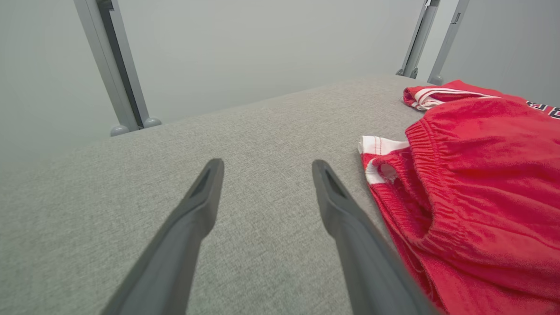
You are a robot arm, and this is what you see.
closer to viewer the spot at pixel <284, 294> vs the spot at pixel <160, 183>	the spot at pixel <284, 294>
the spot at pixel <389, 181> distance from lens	19cm
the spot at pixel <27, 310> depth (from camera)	12cm
